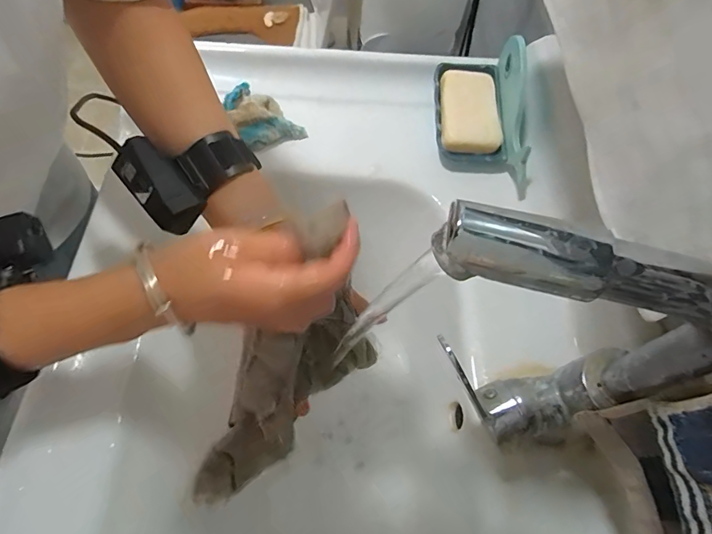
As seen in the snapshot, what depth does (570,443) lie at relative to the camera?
1.161 feet

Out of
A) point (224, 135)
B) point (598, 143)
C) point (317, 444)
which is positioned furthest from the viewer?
point (317, 444)

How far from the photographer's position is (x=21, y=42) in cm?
22.7

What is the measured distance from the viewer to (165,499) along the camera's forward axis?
1.181 ft

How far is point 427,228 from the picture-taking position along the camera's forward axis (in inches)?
17.88

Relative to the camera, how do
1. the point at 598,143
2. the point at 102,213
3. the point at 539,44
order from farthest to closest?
the point at 539,44, the point at 102,213, the point at 598,143

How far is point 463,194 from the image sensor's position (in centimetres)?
50.5

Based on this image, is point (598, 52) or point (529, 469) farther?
point (529, 469)

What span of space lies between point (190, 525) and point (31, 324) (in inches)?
9.48

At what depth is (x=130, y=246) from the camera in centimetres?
40.5

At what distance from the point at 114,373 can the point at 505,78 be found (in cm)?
48.5

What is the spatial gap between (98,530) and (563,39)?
1.623ft

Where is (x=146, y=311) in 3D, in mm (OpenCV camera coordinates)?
(-124, 26, 252)

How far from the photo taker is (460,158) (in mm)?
476

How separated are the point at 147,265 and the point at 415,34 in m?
0.486

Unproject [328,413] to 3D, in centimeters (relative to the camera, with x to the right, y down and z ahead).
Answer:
(-2.9, 15.3, 45.7)

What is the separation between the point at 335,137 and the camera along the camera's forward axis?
553 millimetres

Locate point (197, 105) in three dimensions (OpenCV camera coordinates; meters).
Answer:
(-0.121, -0.122, 0.326)

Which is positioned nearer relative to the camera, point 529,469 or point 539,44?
point 529,469

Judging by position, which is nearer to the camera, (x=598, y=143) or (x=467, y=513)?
(x=598, y=143)

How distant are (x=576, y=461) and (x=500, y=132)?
0.323m

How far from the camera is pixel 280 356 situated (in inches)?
12.27

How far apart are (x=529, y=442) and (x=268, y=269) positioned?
0.834 feet
